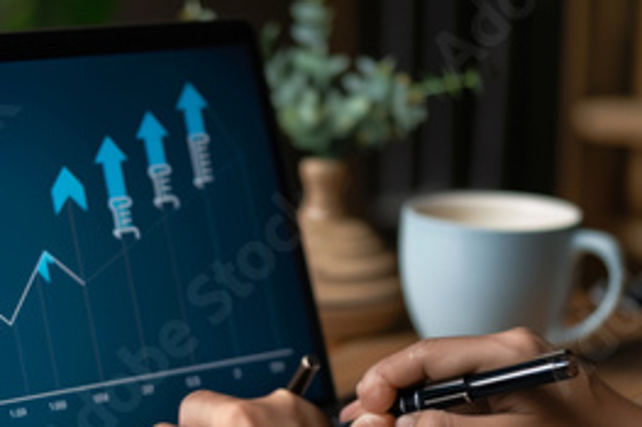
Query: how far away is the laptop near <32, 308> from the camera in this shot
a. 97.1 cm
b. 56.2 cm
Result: a
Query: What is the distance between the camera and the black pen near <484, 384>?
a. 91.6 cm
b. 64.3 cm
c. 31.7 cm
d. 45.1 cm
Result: a
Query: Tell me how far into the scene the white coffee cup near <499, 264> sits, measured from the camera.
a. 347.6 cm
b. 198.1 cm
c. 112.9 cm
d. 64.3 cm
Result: c
